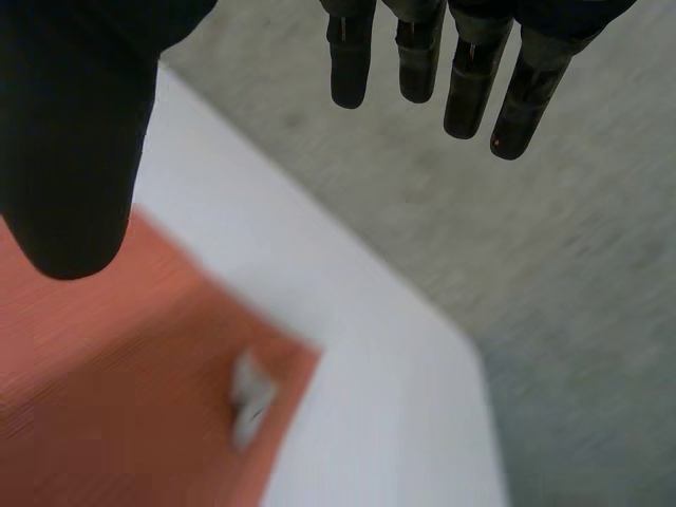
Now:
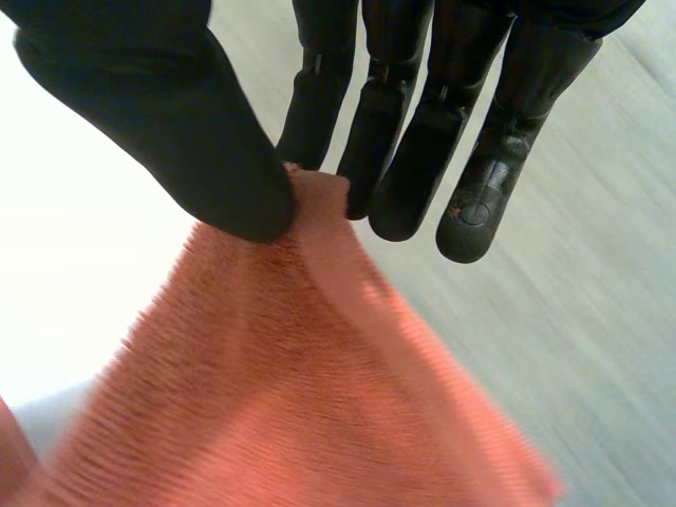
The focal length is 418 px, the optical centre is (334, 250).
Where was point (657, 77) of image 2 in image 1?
out of view
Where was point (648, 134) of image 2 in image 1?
out of view
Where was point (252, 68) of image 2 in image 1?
out of view
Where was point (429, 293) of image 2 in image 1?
[446, 144]
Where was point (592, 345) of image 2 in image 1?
[608, 164]
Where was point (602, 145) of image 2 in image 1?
out of view
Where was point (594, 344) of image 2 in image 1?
[610, 163]
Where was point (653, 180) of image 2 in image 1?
out of view
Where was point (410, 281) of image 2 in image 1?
[426, 137]
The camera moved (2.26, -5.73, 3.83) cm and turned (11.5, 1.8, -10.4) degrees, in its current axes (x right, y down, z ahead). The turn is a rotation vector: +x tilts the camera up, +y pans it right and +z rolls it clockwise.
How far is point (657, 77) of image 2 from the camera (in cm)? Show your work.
In image 1: out of view, so can't triangulate
Estimated depth: about 49.0 cm
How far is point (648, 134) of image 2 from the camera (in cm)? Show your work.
In image 1: out of view, so can't triangulate
Estimated depth: about 49.5 cm
